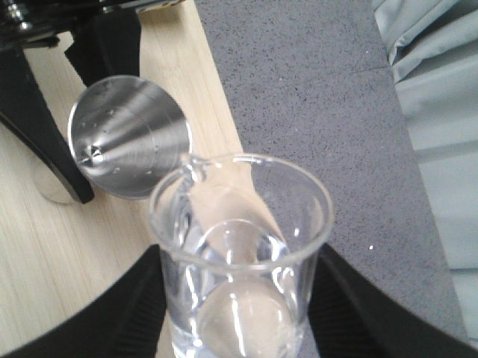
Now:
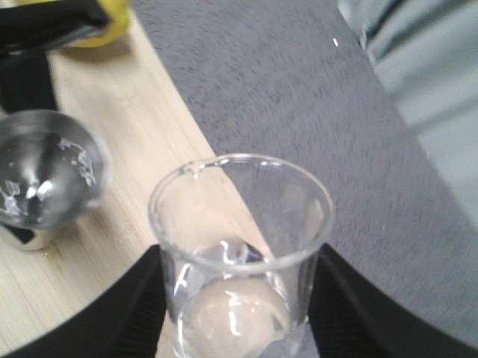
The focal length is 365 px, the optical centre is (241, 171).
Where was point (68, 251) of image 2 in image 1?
[89, 210]
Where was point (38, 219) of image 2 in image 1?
moved
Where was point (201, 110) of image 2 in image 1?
[233, 94]
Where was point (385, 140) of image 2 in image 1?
[391, 160]
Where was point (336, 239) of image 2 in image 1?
hidden
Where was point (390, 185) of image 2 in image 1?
[387, 204]
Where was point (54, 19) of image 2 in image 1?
moved
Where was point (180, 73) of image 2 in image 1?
[220, 52]
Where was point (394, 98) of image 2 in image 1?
[407, 121]
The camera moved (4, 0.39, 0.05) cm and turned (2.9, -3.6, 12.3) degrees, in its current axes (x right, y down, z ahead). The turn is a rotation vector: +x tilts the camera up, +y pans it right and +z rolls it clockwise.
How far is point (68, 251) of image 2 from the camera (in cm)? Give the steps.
In image 1: (89, 210)
Lens distortion: small
Corrected for the turn = (89, 210) rotated by (-2.9, 3.6, -12.3) degrees = (127, 256)
Shift in x = 127 − 68 = 59 px
Pixels from centre = 127 − 241 = -114 px
Depth = (focal length × move right − pixels from centre × move ahead) / shift = (365 × 4 − (-114) × 0.05) / 59 = (1460 − (-5.7)) / 59 = 1465.7 / 59 = 24.8 cm
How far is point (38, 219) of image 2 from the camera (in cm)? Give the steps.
In image 1: it moved, so can't triangulate
Depth ≈ 13.5 cm
